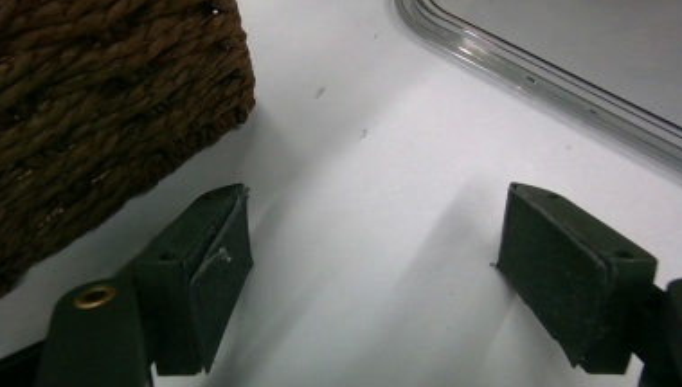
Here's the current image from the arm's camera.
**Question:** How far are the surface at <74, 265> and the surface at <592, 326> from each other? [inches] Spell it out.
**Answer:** Five inches

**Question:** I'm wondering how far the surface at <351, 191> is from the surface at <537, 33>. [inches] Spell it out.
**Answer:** Four inches

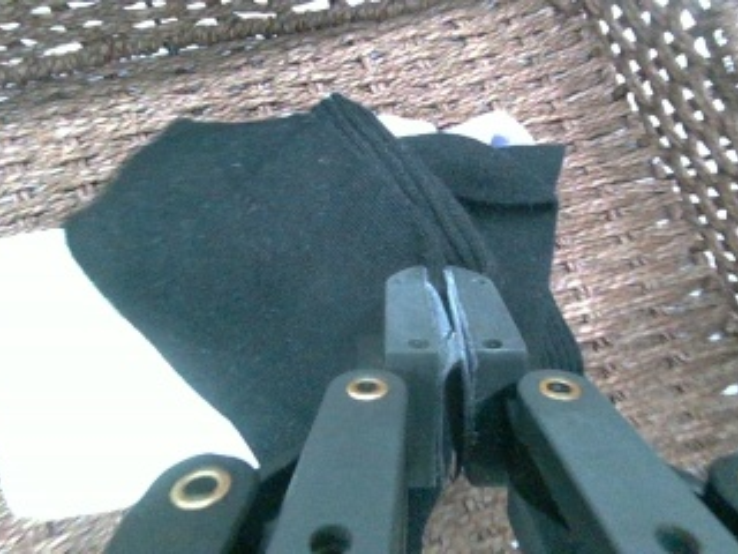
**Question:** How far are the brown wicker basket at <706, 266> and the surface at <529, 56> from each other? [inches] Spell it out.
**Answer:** Five inches

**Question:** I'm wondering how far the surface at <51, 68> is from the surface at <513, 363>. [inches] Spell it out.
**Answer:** Nine inches

